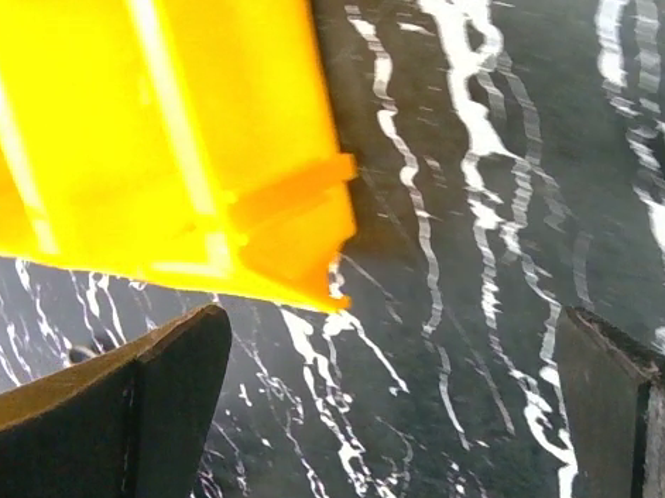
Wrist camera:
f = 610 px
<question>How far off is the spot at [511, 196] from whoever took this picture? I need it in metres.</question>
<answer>0.215</answer>
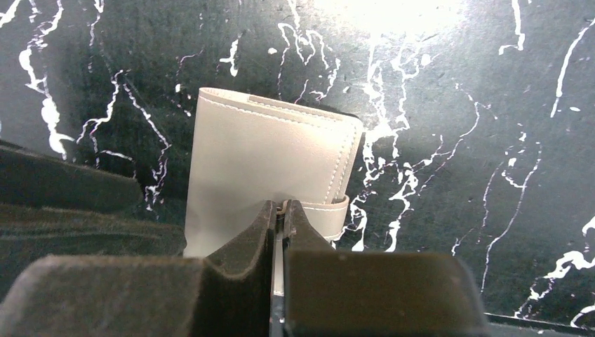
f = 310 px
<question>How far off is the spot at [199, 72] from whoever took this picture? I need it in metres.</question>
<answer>0.148</answer>
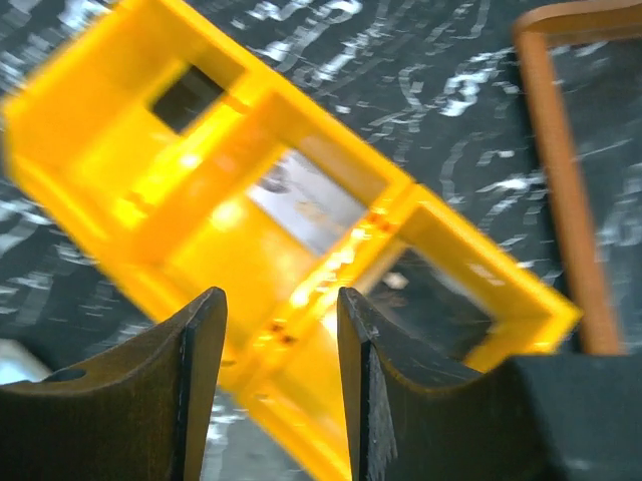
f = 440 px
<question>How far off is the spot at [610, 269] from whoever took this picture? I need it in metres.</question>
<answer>0.330</answer>
